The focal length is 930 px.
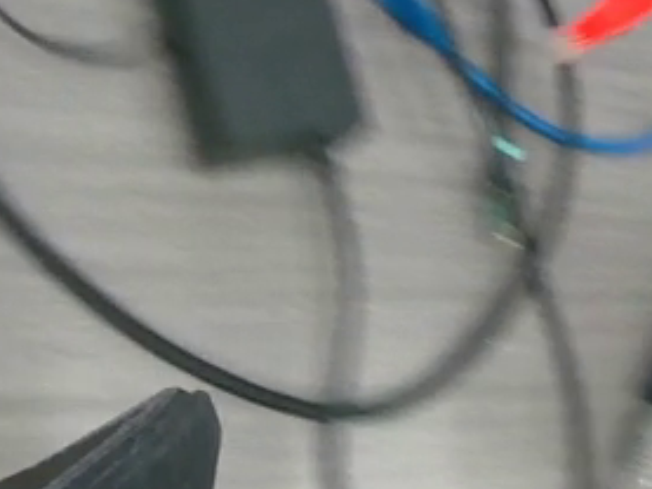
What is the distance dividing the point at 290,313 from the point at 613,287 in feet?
0.49

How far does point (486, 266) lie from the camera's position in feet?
1.27

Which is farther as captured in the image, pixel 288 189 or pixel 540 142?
pixel 540 142

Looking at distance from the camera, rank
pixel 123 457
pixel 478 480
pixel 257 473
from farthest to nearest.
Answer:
pixel 478 480, pixel 257 473, pixel 123 457

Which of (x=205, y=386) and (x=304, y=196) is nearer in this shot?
(x=205, y=386)

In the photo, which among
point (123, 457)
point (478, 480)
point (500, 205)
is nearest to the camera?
point (123, 457)

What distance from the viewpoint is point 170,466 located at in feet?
0.43

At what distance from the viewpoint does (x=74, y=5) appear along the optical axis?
35.8 centimetres

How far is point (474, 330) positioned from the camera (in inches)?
14.86

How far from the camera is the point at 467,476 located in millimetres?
363

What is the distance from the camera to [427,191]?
0.39 metres

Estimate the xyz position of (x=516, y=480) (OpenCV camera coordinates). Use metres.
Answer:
(0.078, 0.097, 0.369)

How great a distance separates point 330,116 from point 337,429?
0.381 feet

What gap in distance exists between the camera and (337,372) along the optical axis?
0.36m

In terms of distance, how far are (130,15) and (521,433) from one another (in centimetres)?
22.2

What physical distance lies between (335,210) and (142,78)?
8.5 cm

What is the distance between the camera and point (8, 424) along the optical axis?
32.1 centimetres

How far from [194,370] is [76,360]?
0.127 feet

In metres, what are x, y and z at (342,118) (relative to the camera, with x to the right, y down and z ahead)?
(0.007, -0.045, 0.339)

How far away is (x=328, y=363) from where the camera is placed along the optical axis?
1.171 feet

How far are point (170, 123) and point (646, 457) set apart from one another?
9.53 inches

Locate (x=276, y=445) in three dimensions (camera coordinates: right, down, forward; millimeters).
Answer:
(-17, 74, 344)
